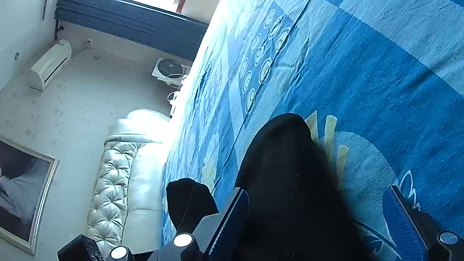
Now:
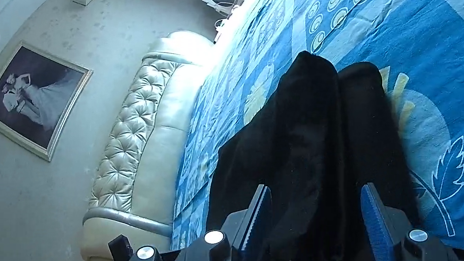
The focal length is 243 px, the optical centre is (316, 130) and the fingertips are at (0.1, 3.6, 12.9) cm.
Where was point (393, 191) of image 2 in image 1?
[349, 250]
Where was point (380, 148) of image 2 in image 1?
[318, 208]
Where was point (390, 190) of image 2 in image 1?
[344, 250]
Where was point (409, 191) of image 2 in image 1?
[364, 247]
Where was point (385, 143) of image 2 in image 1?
[325, 200]
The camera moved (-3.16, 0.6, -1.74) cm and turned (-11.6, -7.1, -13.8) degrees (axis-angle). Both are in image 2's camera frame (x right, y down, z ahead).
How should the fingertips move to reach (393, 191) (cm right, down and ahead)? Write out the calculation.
In image 1: (349, 250)
Lens distortion: too large to triangulate
Estimated depth ≈ 13.9 cm
Right of the camera ≈ 4.7 cm
Down from the camera ≈ 3.7 cm
Offset = (right, down, depth) − fingertips = (4.7, 3.7, 13.9) − (0.1, 3.6, 12.9) = (4.6, 0.1, 1.0) cm
Is that point where the fingertips would close? maybe
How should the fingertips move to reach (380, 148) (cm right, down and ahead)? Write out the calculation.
In image 1: (318, 208)
Lens distortion: small
Without the rotation = (318, 208) rotated by (11.6, 7.1, 13.8) degrees = (335, 159)
Parallax in x = 335 − 380 = -45 px
Pixels from centre = 335 − 316 = 19 px
Depth = (focal length × move right − pixels from centre × move ahead) / parallax = (243 × (-3.16) − 19 × (-1.74)) / (-45) = (-767.88 − (-33.06)) / (-45) = -734.82 / (-45) = 16.3 cm
Right of the camera = (x − centre x) × depth / focal length = (380 − 316) × 16.3 / 243 = 4.3 cm
Down from the camera = (y − centre y) × depth / focal length = (148 − 130) × 16.3 / 243 = 1.2 cm
Offset = (right, down, depth) − fingertips = (4.3, 1.2, 16.3) − (0.1, 3.6, 12.9) = (4.2, -2.4, 3.4) cm
Is that point where the fingertips would close? no
